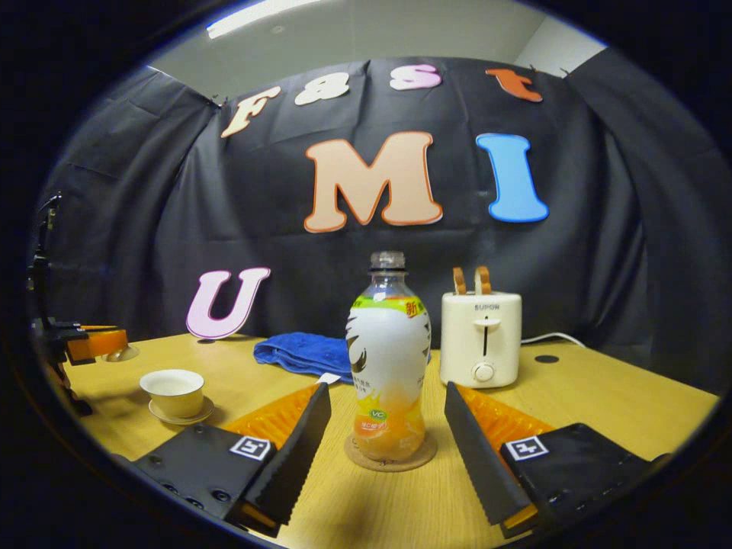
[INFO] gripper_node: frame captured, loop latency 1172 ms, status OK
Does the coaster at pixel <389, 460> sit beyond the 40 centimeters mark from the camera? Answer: No
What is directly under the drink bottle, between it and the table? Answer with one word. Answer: Coaster
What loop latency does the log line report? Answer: 1172 ms
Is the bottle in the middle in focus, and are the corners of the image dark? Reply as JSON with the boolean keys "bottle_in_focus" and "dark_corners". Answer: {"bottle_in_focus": true, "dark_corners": true}
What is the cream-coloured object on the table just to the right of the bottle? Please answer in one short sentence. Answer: It is a toaster.
